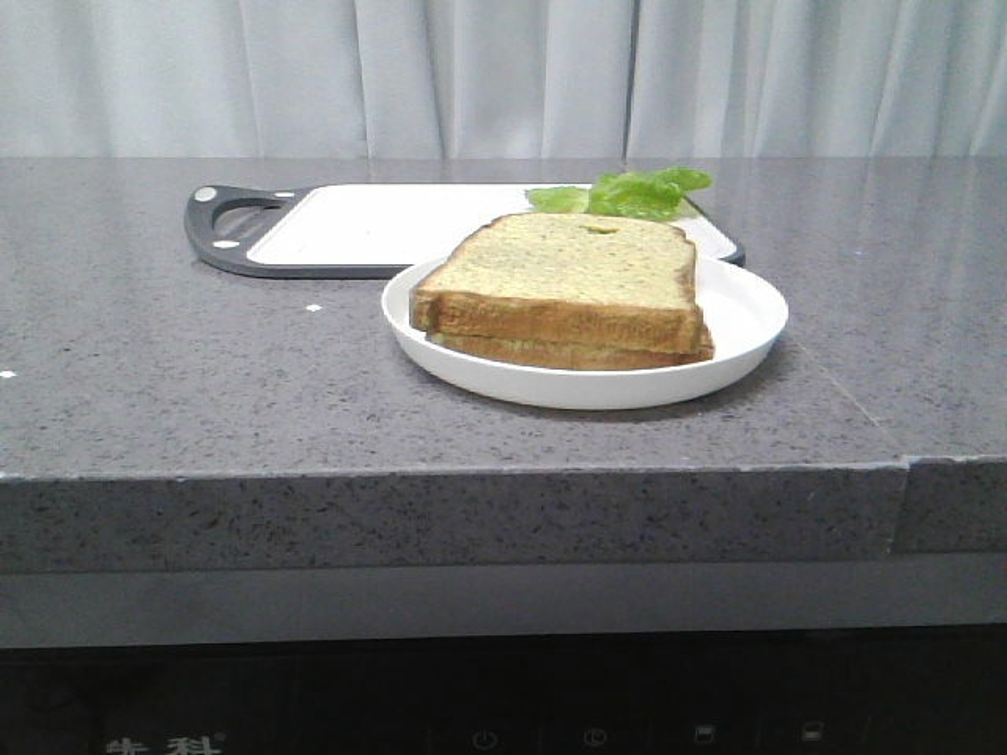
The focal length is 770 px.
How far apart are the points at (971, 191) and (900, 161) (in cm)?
9.2
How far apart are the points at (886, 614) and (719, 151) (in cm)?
64.7
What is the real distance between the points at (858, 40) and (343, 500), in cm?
84.3
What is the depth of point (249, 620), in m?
0.31
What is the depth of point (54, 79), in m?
0.81
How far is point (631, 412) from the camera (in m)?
0.29
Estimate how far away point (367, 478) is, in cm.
26.1
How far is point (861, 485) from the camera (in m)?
0.27
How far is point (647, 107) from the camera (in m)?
0.83
